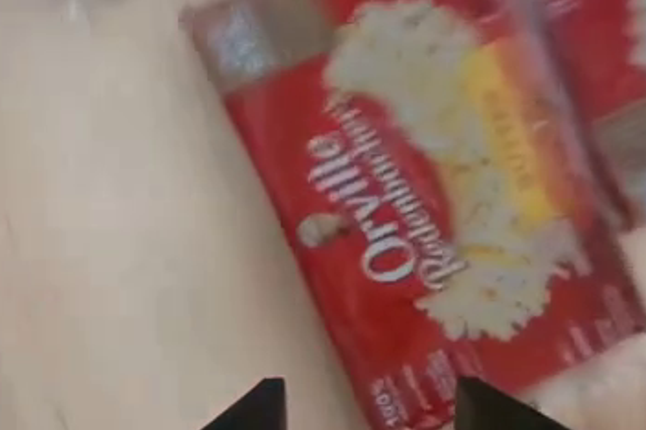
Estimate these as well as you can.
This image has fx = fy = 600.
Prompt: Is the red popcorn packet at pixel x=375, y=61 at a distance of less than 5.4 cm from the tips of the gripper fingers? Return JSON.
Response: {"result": false}

